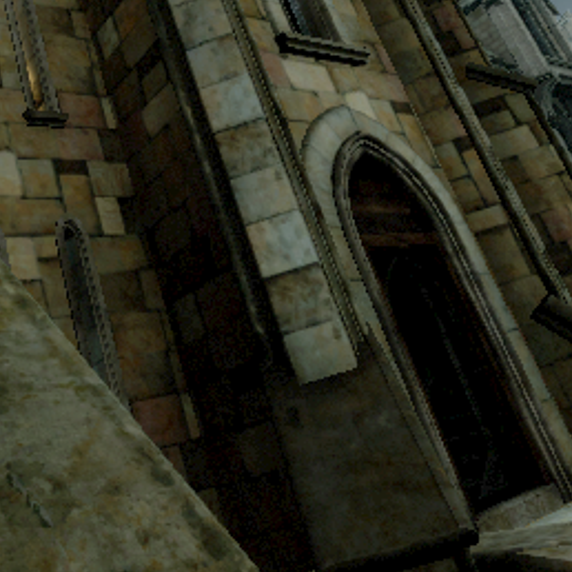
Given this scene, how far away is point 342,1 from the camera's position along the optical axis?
9.10m

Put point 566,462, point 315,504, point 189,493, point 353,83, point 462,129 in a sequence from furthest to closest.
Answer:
point 462,129, point 353,83, point 566,462, point 315,504, point 189,493

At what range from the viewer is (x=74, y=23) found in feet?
27.1

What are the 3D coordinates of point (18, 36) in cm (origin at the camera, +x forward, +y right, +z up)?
(756, -311, 290)

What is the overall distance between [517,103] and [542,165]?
1029mm

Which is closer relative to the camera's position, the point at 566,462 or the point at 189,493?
the point at 189,493

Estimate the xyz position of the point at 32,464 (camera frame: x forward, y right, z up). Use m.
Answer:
(1.28, -0.46, -0.31)

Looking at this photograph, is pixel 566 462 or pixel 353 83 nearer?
pixel 566 462

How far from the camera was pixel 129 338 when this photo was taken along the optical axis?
7.21 meters

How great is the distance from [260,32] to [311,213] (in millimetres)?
2645

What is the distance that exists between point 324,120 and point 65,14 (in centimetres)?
360

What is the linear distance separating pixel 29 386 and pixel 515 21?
32429 mm

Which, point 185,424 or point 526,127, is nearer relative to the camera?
point 185,424

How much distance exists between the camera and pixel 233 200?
20.0 feet

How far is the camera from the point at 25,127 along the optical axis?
7.21m

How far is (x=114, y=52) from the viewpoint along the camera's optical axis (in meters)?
8.02

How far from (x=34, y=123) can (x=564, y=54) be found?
30.5 meters

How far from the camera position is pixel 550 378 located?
844cm

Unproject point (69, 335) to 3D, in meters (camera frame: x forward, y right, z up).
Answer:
(6.75, -2.09, -0.46)

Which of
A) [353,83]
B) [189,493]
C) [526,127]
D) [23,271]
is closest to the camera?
[189,493]

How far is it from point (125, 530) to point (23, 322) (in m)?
0.65

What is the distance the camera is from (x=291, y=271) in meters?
5.91

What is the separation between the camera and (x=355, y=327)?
5964 millimetres
